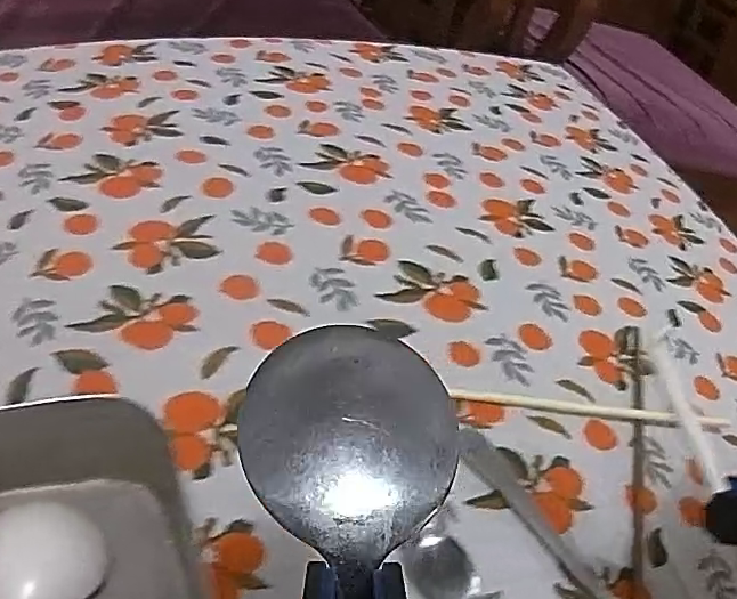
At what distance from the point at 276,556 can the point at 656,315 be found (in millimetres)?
322

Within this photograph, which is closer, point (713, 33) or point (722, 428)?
point (722, 428)

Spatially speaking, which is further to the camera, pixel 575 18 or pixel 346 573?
pixel 575 18

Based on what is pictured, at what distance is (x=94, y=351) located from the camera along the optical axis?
329 mm

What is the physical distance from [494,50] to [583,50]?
0.437 metres

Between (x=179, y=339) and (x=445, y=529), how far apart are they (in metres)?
0.162

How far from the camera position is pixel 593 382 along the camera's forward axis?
39.6cm

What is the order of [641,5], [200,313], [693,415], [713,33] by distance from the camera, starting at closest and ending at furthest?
[200,313] < [693,415] < [713,33] < [641,5]

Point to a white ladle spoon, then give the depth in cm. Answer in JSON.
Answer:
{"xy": [38, 565], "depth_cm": 22.0}

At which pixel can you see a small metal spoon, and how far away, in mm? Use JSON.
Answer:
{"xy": [448, 571], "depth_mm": 281}

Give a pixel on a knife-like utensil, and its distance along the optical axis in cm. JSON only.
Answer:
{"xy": [528, 513], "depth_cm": 31.4}

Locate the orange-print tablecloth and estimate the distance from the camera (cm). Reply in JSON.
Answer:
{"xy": [129, 183], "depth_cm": 43.8}

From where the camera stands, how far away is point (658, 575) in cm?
30.5

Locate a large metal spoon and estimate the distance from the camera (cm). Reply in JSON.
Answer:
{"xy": [348, 434], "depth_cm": 14.4}

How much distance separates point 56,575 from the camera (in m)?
0.220

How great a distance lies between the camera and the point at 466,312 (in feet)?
1.361

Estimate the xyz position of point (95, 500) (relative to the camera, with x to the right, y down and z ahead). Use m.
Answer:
(-0.114, 0.081, 0.268)

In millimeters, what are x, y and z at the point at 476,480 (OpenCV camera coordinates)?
(52, 86, 326)

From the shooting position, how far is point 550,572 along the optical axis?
0.969 ft

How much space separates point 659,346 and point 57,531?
0.376 metres

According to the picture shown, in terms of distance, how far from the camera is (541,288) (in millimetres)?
452

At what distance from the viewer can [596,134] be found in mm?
675
